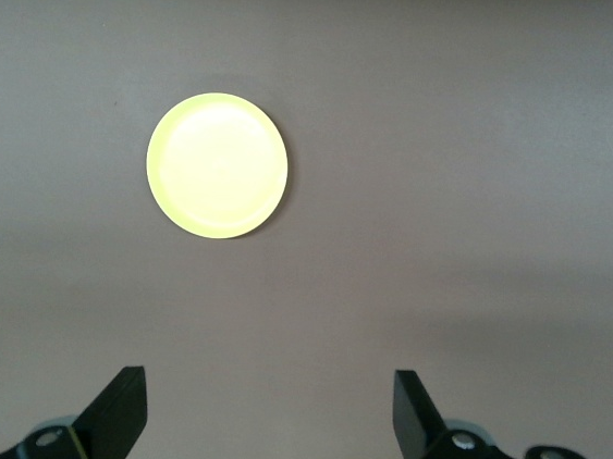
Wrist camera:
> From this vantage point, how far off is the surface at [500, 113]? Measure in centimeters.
Around 52.3 centimeters.
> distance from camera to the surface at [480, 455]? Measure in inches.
Around 3.9 inches.
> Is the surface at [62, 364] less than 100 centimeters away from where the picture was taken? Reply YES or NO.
YES.
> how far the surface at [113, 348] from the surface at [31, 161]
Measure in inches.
Around 11.4 inches.
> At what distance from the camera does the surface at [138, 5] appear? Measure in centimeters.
Around 53.9 centimeters.
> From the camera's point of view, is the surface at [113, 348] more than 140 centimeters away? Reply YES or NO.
NO.
